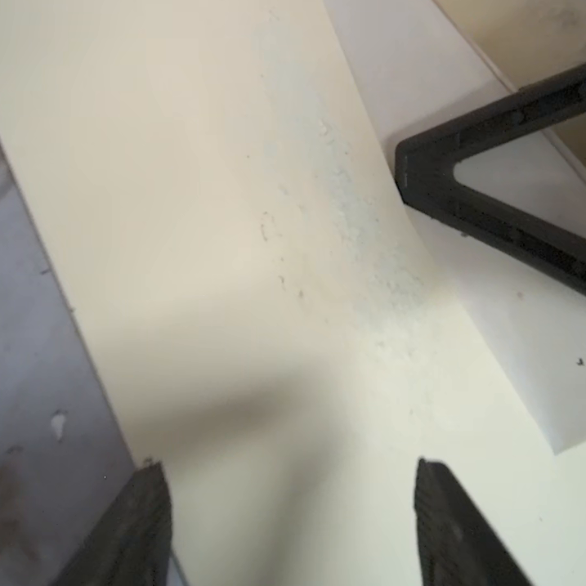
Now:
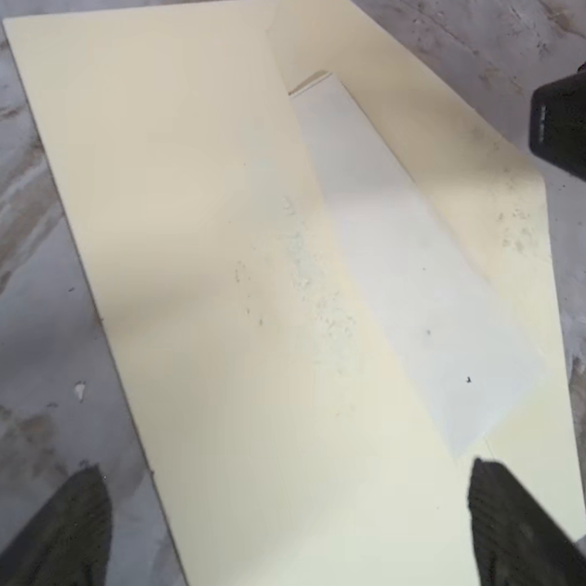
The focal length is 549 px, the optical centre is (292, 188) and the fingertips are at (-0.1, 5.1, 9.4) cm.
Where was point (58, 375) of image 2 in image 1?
[25, 402]
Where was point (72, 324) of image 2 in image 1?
[47, 322]
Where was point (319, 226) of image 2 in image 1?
[368, 158]
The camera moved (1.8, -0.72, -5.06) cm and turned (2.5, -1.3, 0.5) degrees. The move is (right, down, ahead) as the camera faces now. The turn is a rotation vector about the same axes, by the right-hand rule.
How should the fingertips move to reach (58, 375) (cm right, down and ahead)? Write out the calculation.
Match in image 1: (25, 402)
Lens distortion: small
With the camera's turn undone = (25, 402) rotated by (-2.5, 1.3, -0.5) degrees = (38, 430)
Parallax in y = 430 − 375 = 55 px
Pixels from centre = 430 − 188 = 242 px
Depth = (focal length × move down − pixels from centre × move ahead) ÷ parallax = (549 × (-0.72) − 242 × (-5.06)) ÷ 55 = (-395.28 − (-1224.52)) ÷ 55 = 829.24 ÷ 55 = 15.1 cm
Right of the camera ≈ -6.4 cm
Down from the camera ≈ 4.7 cm
Offset = (right, down, depth) − fingertips = (-6.4, 4.7, 15.1) − (-0.1, 5.1, 9.4) = (-6.3, -0.4, 5.7) cm
Would closing now pinch that exact spot? no
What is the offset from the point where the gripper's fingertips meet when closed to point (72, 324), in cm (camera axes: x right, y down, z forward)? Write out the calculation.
Match in image 1: (47, 322)
Lens distortion: small, but non-square pixels can throw off triangulation
Depth by eye ≈ 15.0 cm
Right of the camera ≈ -6.0 cm
Down from the camera ≈ 3.4 cm
Offset = (right, down, depth) − fingertips = (-6.0, 3.4, 15.0) − (-0.1, 5.1, 9.4) = (-5.9, -1.7, 5.6) cm
Would closing now pinch that exact spot? no
